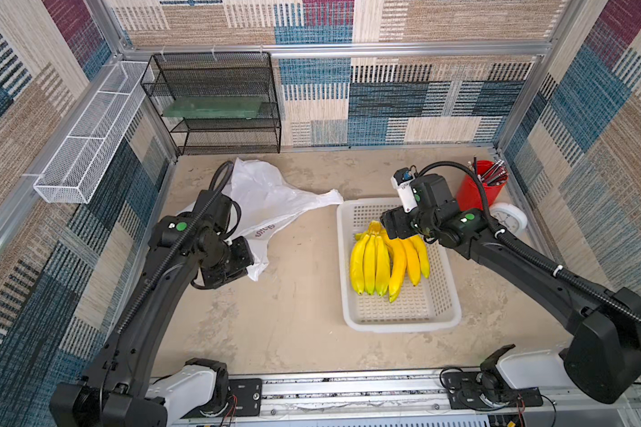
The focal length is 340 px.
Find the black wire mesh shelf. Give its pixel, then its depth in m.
(225, 102), 1.060 m
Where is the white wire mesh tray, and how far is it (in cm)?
(103, 137), 72.4 cm
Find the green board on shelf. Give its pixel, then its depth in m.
(182, 108), 1.006 m
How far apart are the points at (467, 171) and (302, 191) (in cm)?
48.5
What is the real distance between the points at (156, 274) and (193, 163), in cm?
82.6
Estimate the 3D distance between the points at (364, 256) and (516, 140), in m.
0.713
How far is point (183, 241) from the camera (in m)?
0.498
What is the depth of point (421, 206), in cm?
66.3
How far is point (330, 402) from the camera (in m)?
0.747
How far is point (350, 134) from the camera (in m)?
1.240
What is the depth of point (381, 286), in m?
0.818
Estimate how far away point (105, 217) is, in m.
0.891
